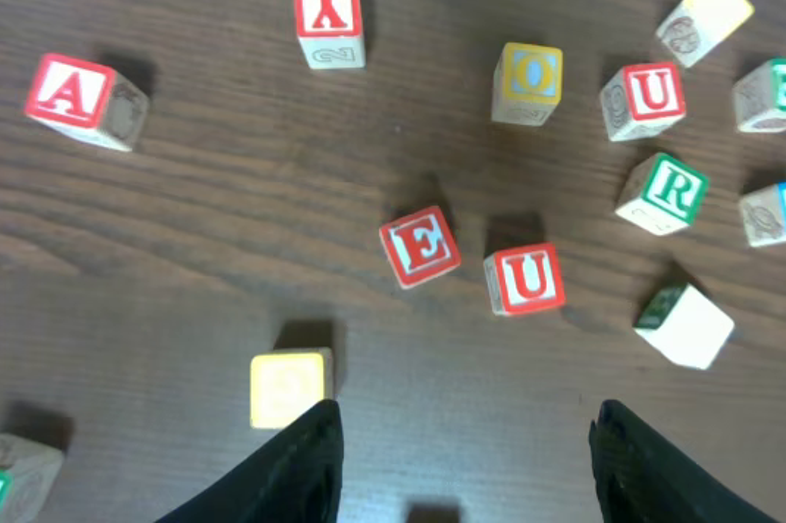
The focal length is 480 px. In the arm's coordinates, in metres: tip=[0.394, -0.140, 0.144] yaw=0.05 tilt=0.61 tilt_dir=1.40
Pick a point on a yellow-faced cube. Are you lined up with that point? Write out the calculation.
Yellow-faced cube: pixel (293, 373)
Where the gripper would land if lowered vertically: (417, 363)
Gap right in the image ≈ -0.055 m
Gap up in the image ≈ -0.001 m
Image right, in the arm's axes = (cos(yaw), sin(yaw)) = (cos(0.05), sin(0.05)) = (0.999, 0.050)
Image up, in the arm's axes = (-sin(yaw), cos(yaw)) = (-0.050, 0.999)
Move = gap right × image right + gap up × image up = -0.055 × (0.999, 0.050) + (-0.001) × (-0.050, 0.999) = (-0.055, -0.004) m
Goal = tip + move = (0.394, -0.140) + (-0.055, -0.004) = (0.339, -0.144) m
Distance to move = √((-0.055)² + (-0.004)²) = 0.055 m
Lined up (within 0.02 m)? 0.055 ≥ 0.02, so no
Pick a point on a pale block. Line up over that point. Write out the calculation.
Pale block: pixel (685, 325)
Where the gripper would land if lowered vertically: (417, 363)
Gap right in the image ≈ 0.124 m
Gap up in the image ≈ 0.021 m
Image right, in the arm's axes = (cos(yaw), sin(yaw)) = (cos(0.05), sin(0.05)) = (0.999, 0.050)
Image up, in the arm's axes = (-sin(yaw), cos(yaw)) = (-0.050, 0.999)
Move = gap right × image right + gap up × image up = 0.124 × (0.999, 0.050) + 0.021 × (-0.050, 0.999) = (0.123, 0.027) m
Goal = tip + move = (0.394, -0.140) + (0.123, 0.027) = (0.517, -0.113) m
Distance to move = √(0.123² + 0.027²) = 0.126 m
Lined up before the move (within 0.02 m)? 0.126 ≥ 0.02, so no
